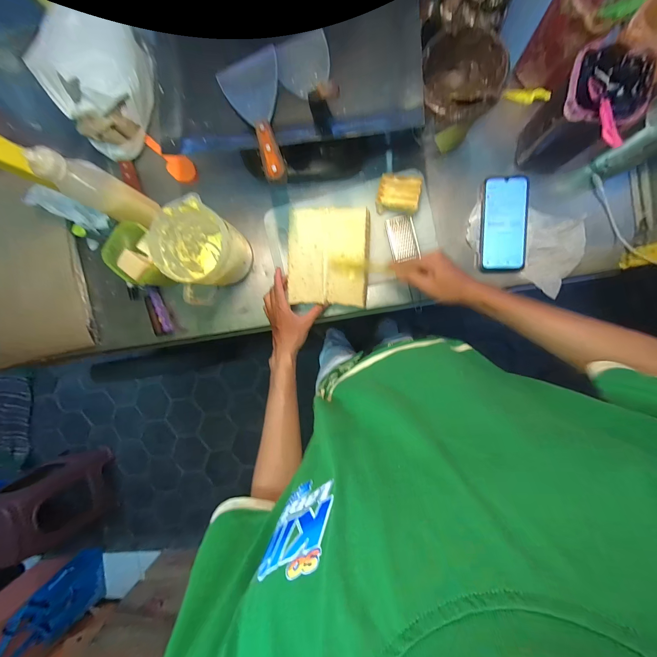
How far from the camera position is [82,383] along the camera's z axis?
4.860 ft

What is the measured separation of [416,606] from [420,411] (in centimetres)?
14.5

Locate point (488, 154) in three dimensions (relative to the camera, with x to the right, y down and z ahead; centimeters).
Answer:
(30.4, -33.2, 53.7)

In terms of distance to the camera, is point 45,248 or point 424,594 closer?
point 424,594

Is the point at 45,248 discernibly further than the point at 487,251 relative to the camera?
Yes

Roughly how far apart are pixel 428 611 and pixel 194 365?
1.538 metres

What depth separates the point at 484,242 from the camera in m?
0.528

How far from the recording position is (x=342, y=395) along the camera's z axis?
1.299ft

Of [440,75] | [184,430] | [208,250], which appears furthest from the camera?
[184,430]

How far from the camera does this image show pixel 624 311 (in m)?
0.538

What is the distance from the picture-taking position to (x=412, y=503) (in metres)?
0.183

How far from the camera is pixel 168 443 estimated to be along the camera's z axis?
1487mm

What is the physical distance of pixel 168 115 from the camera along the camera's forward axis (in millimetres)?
440

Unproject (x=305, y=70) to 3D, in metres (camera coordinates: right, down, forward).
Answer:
(-0.035, -0.385, 0.421)

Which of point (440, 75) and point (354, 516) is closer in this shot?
point (354, 516)

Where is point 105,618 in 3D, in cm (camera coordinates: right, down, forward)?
(-95.1, 123.4, 120.1)

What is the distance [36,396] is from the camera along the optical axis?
1.544 meters

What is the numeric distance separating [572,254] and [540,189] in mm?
138

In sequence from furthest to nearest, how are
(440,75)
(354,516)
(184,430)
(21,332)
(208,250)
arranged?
(184,430), (21,332), (208,250), (440,75), (354,516)

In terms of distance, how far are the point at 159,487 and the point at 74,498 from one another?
1.212ft

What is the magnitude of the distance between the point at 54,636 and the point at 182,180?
2044 millimetres

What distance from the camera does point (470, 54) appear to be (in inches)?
18.01

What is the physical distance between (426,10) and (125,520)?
2219 millimetres
